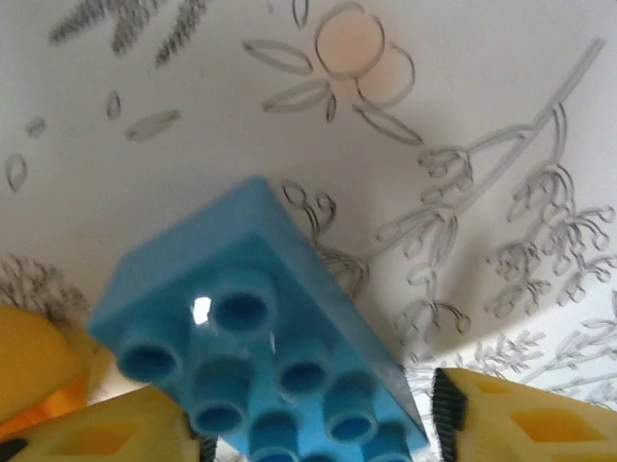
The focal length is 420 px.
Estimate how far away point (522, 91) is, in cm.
7.0
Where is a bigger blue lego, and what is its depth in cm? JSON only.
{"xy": [281, 372], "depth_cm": 6.6}
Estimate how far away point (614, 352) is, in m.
0.11
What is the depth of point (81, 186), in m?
0.07
